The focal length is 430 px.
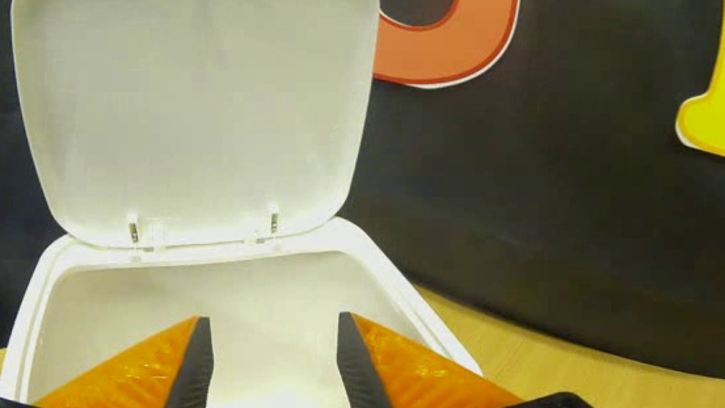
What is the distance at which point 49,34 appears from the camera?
0.140m

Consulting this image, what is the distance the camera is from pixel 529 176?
0.418m

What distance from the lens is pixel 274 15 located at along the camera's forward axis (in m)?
0.188

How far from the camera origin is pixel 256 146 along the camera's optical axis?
23.1 centimetres

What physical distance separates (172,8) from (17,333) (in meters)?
0.203

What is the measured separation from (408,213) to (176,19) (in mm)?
386

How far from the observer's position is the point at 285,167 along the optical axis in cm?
24.7

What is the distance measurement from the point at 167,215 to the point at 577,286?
486 millimetres

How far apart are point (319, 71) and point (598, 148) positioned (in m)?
0.313

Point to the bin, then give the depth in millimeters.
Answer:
(236,307), 279 millimeters

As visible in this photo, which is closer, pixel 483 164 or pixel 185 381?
pixel 185 381

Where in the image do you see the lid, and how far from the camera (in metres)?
(197, 84), 0.194 metres

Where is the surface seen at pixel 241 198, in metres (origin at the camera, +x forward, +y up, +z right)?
(0.248, 0.003, -0.073)

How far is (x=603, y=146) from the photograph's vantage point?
0.375 metres

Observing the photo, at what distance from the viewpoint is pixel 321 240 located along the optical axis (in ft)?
0.899

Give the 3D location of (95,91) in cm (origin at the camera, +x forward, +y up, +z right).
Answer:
(17.0, 6.0, -13.2)

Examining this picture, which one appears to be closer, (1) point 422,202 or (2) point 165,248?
(2) point 165,248

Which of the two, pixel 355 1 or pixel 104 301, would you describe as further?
pixel 104 301

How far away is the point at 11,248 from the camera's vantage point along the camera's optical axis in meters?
0.711
